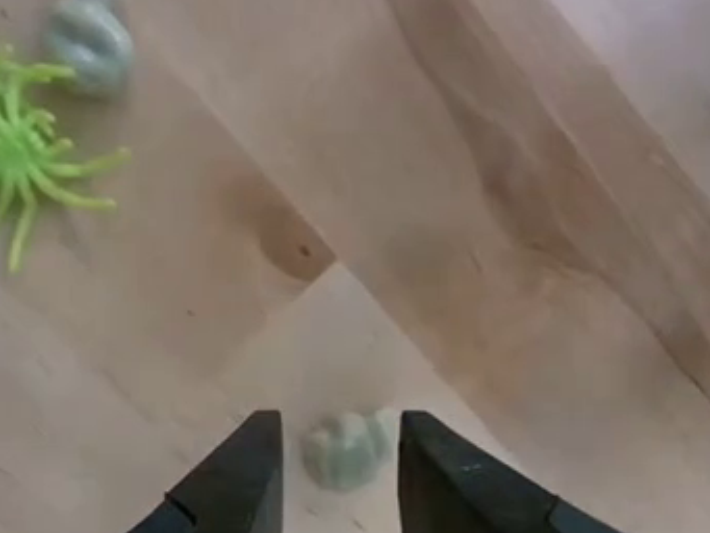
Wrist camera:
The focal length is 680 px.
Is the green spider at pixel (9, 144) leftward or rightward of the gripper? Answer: Left.
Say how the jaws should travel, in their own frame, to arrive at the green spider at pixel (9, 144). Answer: 5.2 cm to the left, 4.7 cm up, 0.9 cm forward.
